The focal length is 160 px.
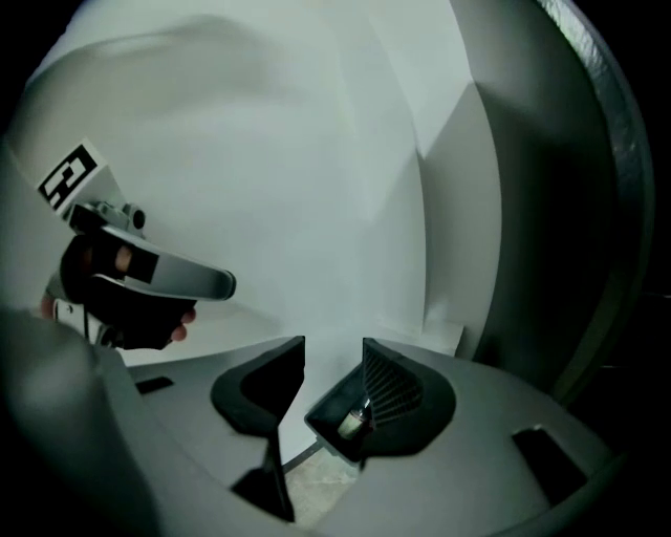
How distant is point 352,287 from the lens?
0.41 meters

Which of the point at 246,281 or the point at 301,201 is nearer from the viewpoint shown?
the point at 246,281

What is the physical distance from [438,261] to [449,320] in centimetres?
18.8

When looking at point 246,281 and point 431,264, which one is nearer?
point 246,281

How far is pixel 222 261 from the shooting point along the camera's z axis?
0.682 feet

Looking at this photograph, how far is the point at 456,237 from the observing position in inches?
13.34

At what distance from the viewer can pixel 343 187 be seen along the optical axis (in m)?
0.35

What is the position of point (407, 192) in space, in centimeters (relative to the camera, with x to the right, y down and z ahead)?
(16.8, -16.9, 33.4)

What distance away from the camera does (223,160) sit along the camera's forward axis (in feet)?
0.61

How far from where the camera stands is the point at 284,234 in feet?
0.89

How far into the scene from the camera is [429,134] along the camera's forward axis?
29.7cm

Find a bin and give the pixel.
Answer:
[322, 417]

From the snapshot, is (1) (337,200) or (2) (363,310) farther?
(2) (363,310)

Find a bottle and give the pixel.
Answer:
(354, 417)

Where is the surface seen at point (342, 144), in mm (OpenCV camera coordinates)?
(17, -298, 337)

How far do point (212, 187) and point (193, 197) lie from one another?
0.03 metres

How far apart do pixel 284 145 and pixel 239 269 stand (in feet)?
0.77

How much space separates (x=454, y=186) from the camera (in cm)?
30.5

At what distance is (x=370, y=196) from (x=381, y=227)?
8.7 cm
